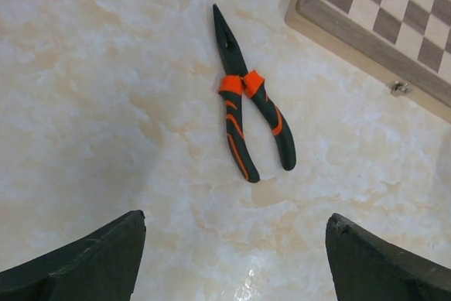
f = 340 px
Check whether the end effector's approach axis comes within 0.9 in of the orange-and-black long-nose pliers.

No.

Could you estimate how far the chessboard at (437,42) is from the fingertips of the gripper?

~13.8 in.

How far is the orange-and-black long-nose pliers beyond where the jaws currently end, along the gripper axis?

~6.9 in.

